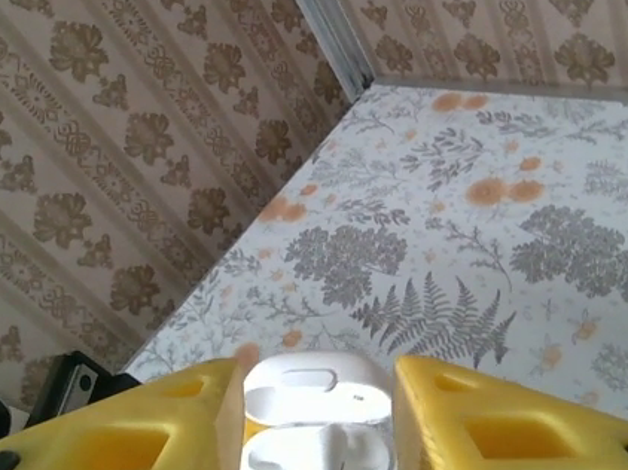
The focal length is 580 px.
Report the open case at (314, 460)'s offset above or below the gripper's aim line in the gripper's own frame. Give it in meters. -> It's 0.062 m down.
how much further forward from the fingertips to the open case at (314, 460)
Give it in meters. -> 0.033 m from the fingertips.
